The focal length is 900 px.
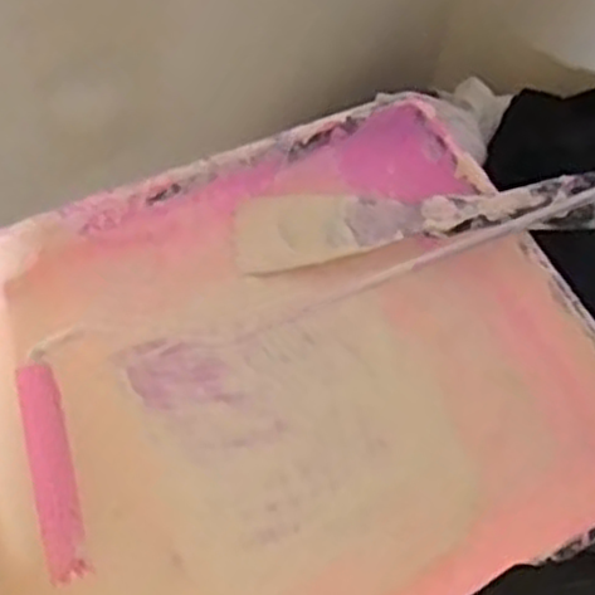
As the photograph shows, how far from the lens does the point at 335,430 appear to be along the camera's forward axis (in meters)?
0.482

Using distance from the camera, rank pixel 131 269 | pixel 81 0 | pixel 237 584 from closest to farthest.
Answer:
pixel 237 584, pixel 131 269, pixel 81 0

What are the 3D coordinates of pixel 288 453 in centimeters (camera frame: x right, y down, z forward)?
(-0.5, 8.3, 47.4)

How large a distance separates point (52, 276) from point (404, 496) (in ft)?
0.755

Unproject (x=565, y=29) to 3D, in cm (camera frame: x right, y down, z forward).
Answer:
(35.3, -35.2, 124.4)

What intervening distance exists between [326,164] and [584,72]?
874 mm

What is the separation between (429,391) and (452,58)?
35.82 inches

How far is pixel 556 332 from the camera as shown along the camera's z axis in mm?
522

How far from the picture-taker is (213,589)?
1.461 feet

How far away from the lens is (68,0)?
915mm

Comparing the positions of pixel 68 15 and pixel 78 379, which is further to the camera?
pixel 68 15

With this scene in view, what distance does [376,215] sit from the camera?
524 mm

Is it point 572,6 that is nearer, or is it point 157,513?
point 157,513

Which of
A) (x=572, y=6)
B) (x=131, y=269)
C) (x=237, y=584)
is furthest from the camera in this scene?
(x=572, y=6)

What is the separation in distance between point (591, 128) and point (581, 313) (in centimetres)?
76.4

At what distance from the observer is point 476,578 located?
17.43 inches

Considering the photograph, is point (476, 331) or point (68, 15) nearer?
point (476, 331)

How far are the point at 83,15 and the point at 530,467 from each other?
69.4cm

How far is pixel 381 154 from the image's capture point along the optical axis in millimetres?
564

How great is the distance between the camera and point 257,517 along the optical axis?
0.462 metres

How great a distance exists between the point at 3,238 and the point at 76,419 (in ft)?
0.340

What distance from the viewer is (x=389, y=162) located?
56.5 centimetres

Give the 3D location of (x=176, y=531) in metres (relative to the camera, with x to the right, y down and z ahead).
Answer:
(-0.063, 0.122, 0.458)
